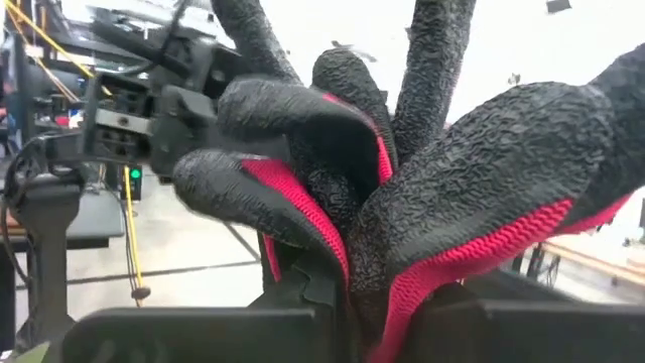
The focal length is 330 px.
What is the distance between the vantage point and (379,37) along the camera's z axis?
3740 millimetres

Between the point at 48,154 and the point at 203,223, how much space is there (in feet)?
11.744

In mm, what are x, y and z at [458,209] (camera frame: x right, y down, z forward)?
(27, 5, 65)

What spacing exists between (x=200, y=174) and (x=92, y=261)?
322.8cm

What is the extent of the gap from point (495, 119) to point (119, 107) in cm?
24.1

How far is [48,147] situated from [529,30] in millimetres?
3551

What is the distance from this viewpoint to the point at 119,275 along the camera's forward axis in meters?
2.526

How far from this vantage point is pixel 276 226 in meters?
0.075

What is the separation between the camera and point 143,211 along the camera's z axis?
12.802 feet

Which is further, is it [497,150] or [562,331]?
[497,150]

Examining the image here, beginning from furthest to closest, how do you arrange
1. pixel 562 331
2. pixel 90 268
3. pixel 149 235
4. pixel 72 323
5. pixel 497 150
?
pixel 149 235
pixel 90 268
pixel 72 323
pixel 497 150
pixel 562 331

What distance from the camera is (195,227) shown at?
3.716 metres

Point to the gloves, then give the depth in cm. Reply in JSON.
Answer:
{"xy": [404, 172], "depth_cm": 7.5}

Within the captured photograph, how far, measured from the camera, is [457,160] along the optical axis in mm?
65

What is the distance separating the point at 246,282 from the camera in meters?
2.736

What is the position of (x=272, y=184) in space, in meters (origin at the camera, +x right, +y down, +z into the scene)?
(-0.011, 0.000, 0.078)

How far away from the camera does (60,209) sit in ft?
1.616

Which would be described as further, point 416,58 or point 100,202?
point 100,202
